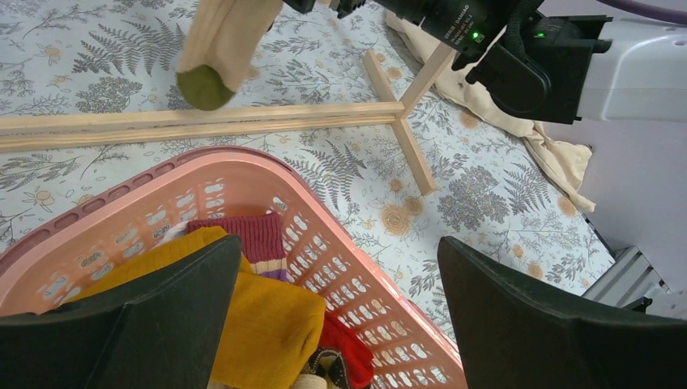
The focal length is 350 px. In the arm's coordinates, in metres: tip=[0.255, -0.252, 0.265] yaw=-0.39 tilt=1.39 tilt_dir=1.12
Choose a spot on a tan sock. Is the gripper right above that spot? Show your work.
Tan sock: at (232, 22)
Spot straight below the gripper: (281, 304)
Error right in the picture ≈ -0.075 m
Error up in the picture ≈ 0.223 m
Picture right, in the arm's axes = (cos(yaw), sin(yaw)) = (cos(-0.39), sin(-0.39)) = (0.925, -0.380)
Picture up, in the arm's axes = (-sin(yaw), cos(yaw)) = (0.380, 0.925)
Move = error right * picture right + error up * picture up = -0.075 * (0.925, -0.380) + 0.223 * (0.380, 0.925) = (0.015, 0.235) m
Target = tip + move = (0.255, -0.252) + (0.015, 0.235) = (0.270, -0.017) m
Distance to move = sqrt(0.015^2 + 0.235^2) = 0.235 m
Lined up (within 0.02 m)? 0.235 >= 0.02, so no
